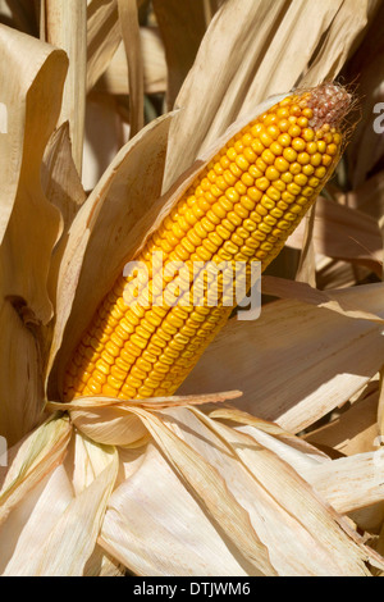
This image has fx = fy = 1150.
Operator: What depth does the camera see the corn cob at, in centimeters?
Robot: 49.6 cm
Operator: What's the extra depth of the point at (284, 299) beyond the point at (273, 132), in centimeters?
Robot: 9.0 cm
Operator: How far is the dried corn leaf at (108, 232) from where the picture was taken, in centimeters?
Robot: 53.0 cm
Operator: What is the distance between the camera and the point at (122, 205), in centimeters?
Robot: 52.9 cm
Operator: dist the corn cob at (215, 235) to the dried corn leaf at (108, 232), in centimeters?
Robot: 6.0 cm
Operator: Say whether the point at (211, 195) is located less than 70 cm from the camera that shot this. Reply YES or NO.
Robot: YES
